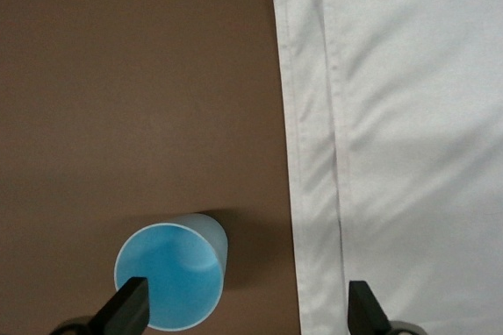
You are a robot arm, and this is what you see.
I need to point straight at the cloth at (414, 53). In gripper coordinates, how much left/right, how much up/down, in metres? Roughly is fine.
right 0.13 metres, then up 0.15 metres

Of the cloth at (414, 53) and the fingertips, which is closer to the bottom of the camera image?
the fingertips

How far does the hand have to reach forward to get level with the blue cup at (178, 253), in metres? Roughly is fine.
0.15 metres

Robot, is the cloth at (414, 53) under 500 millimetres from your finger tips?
yes

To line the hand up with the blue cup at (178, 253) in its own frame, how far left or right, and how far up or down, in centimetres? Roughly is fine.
left 8 centimetres, then down 3 centimetres

